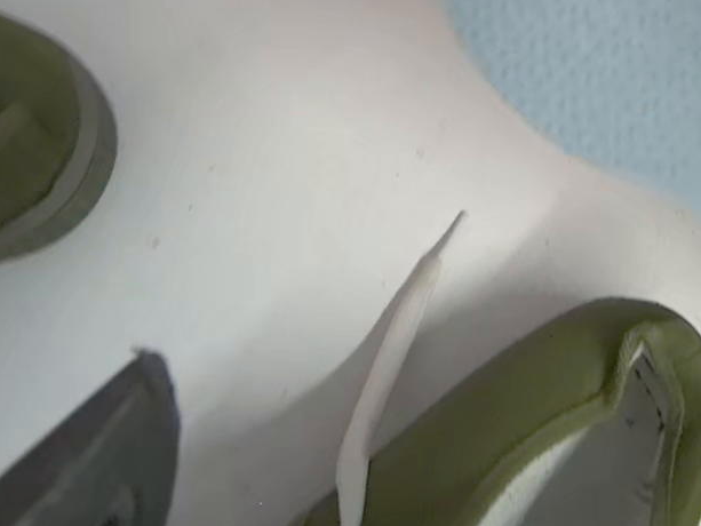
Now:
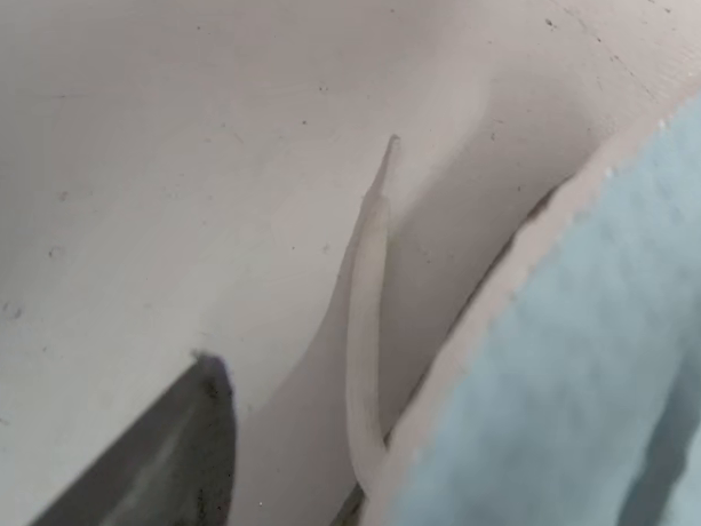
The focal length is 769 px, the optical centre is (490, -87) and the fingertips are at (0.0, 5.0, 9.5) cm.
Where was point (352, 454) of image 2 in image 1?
[340, 464]
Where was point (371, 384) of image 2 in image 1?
[376, 410]
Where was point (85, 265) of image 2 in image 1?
[208, 226]
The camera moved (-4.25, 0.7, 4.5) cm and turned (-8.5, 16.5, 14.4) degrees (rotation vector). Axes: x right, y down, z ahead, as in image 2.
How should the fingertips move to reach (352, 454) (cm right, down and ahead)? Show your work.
Match in image 1: (340, 464)
Lens distortion: small, but non-square pixels can throw off triangulation
Estimated depth ≈ 21.9 cm
Right of the camera ≈ -4.0 cm
Down from the camera ≈ 14.4 cm
Offset = (right, down, depth) − fingertips = (-4.0, 14.4, 21.9) − (0.0, 5.0, 9.5) = (-4.0, 9.4, 12.4) cm
If I closed now, would that point be between the fingertips? no
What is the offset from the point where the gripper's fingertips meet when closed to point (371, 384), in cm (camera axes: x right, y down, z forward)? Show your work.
Match in image 1: (376, 410)
Lens distortion: small, but non-square pixels can throw off triangulation
Estimated depth ≈ 22.5 cm
Right of the camera ≈ -3.5 cm
Down from the camera ≈ 12.9 cm
Offset = (right, down, depth) − fingertips = (-3.5, 12.9, 22.5) − (0.0, 5.0, 9.5) = (-3.5, 7.9, 13.0) cm
If I closed now, would that point be between the fingertips? no
